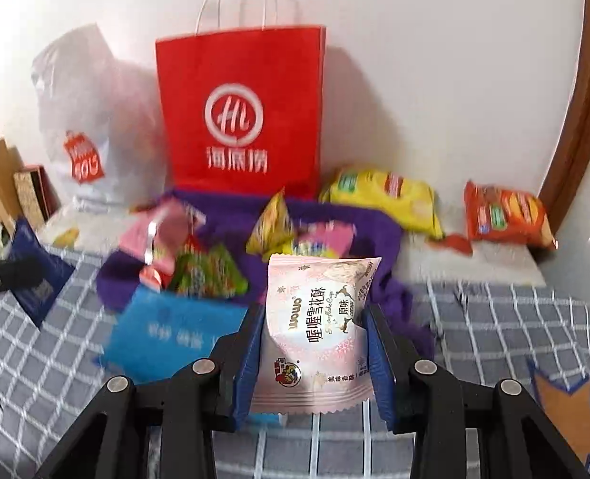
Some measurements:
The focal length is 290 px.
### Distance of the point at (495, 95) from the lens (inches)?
14.2 in

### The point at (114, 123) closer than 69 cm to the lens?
Yes

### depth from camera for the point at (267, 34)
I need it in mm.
278 mm

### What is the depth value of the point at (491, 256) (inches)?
15.1 in

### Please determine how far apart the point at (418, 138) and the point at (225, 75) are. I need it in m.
0.323 m

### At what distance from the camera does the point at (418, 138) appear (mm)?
441 mm

